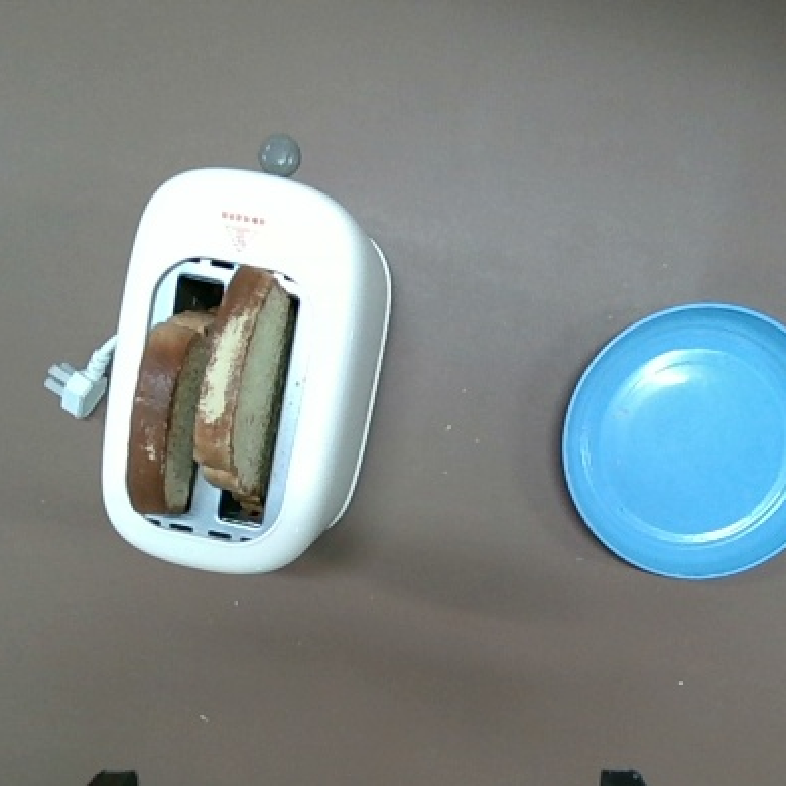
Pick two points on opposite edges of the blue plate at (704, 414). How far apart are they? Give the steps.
Real size ≈ 19.7 cm
Edge pixels: (701, 305), (701, 577)
Size in the image = 577 − 305 = 272 px
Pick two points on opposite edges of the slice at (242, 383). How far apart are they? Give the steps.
Real size ≈ 10.7 cm
Edge pixels: (226, 488), (260, 271)
Size in the image = √((260 − 226)² + (488 − 271)²) = 220 px
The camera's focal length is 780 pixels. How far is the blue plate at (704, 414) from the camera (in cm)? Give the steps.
Depth = focal length × real size ÷ size in the image = 780 × 19.7 ÷ 272 = 56.5 cm
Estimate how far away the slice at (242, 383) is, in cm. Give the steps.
Depth = focal length × real size ÷ size in the image = 780 × 10.7 ÷ 220 = 37.9 cm
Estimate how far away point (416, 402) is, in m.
0.58
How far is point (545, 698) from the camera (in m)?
0.61
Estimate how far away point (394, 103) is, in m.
0.55
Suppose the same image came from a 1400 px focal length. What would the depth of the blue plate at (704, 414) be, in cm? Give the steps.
Depth = focal length × real size ÷ size in the image = 1400 × 19.7 ÷ 272 = 101.4 cm
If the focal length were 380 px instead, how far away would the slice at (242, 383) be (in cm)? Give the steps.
Depth = focal length × real size ÷ size in the image = 380 × 10.7 ÷ 220 = 18.5 cm
